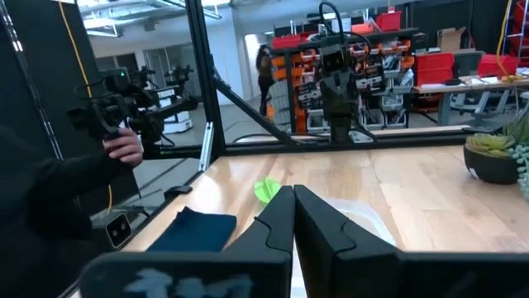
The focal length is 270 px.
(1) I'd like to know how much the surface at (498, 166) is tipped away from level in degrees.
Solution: 83
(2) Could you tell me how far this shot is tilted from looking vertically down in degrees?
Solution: 71
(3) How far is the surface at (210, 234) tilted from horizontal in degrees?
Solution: 3
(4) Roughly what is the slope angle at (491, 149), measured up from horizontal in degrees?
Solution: 34
